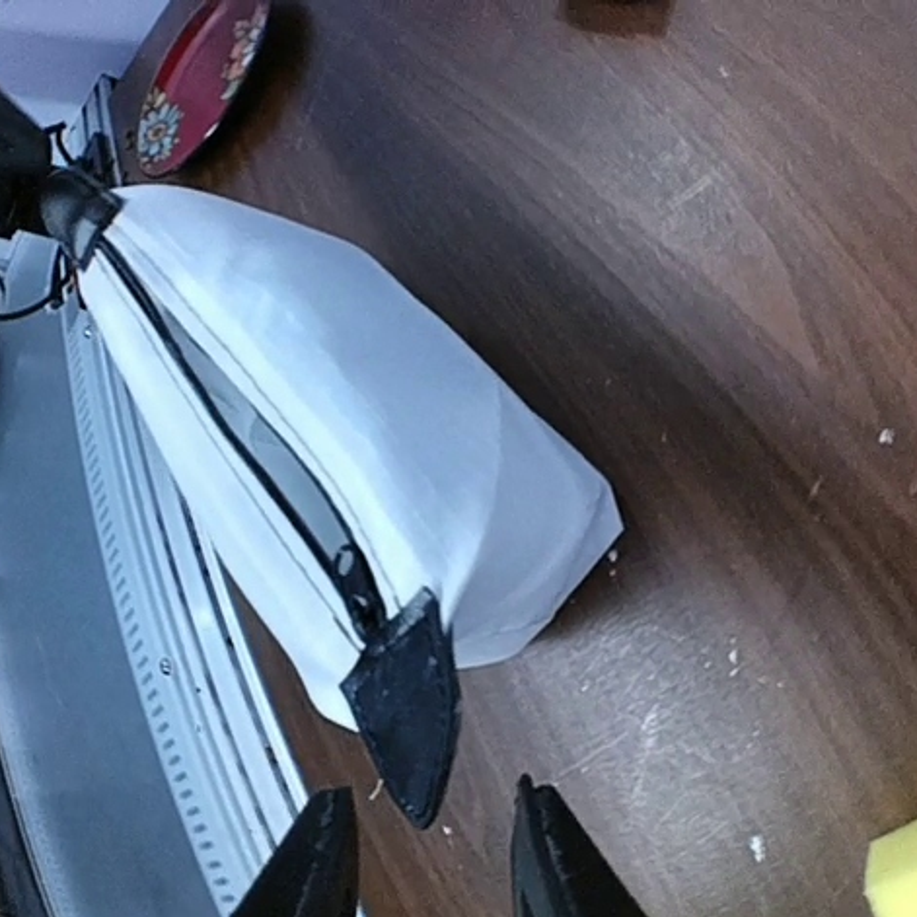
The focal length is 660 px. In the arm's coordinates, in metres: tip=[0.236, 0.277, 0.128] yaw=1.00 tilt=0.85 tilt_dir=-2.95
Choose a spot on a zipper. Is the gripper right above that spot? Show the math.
Zipper: at (345, 563)
Going straight down, the gripper lands at: (446, 810)
Offset right in the image ~ -0.036 m
Offset up in the image ~ 0.041 m
Image right, in the arm's axes = (cos(yaw), sin(yaw)) = (cos(1.00), sin(1.00)) = (0.540, 0.841)
Image up, in the arm's axes = (-sin(yaw), cos(yaw)) = (-0.841, 0.540)
Move = offset right * image right + offset up * image up = -0.036 * (0.540, 0.841) + 0.041 * (-0.841, 0.540) = (-0.054, -0.008) m
Target = tip + move = (0.236, 0.277) + (-0.054, -0.008) = (0.182, 0.269) m
Distance to move = sqrt((-0.054)**2 + (-0.008)**2) = 0.055 m
Lined up (within 0.02 m)? 0.055 >= 0.02, so no
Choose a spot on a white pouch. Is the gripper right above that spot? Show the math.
White pouch: at (380, 487)
Going straight down, the gripper lands at: (446, 810)
Offset right in the image ~ -0.022 m
Offset up in the image ~ 0.055 m
Image right, in the arm's axes = (cos(yaw), sin(yaw)) = (cos(1.00), sin(1.00)) = (0.540, 0.841)
Image up, in the arm's axes = (-sin(yaw), cos(yaw)) = (-0.841, 0.540)
Move = offset right * image right + offset up * image up = -0.022 * (0.540, 0.841) + 0.055 * (-0.841, 0.540) = (-0.058, 0.011) m
Target = tip + move = (0.236, 0.277) + (-0.058, 0.011) = (0.178, 0.288) m
Distance to move = sqrt((-0.058)**2 + 0.011**2) = 0.059 m
Lined up (within 0.02 m)? 0.059 >= 0.02, so no
